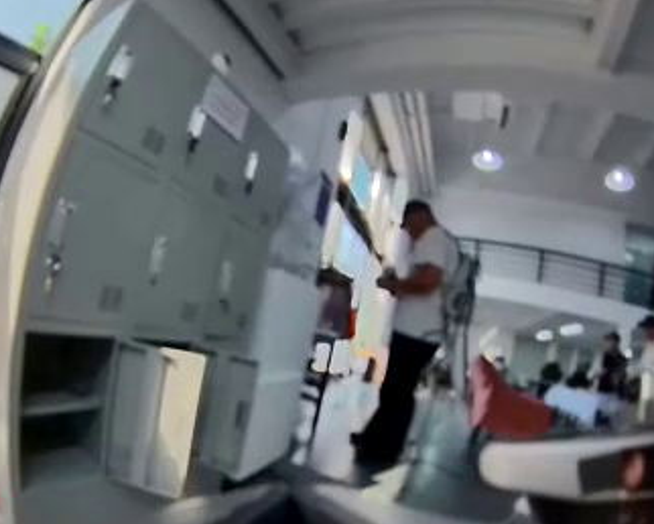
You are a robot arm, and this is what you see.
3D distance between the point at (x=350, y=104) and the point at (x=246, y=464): 11.4 ft.
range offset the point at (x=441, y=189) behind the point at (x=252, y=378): 20.1 ft.
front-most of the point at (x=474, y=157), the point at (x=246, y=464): The point at (x=246, y=464).
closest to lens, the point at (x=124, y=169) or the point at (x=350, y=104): The point at (x=124, y=169).
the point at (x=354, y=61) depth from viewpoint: 6.2 ft.
